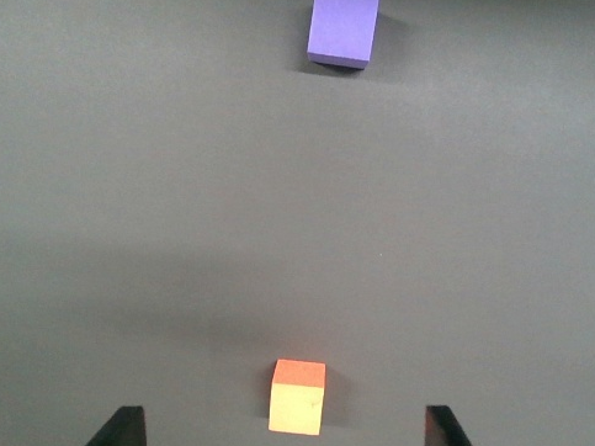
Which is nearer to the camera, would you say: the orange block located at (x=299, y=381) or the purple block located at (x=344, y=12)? the purple block
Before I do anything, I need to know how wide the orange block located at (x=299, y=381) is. 6.0 centimeters
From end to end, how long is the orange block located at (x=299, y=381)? 8.5 centimeters
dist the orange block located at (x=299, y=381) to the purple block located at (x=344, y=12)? 39.6 centimeters
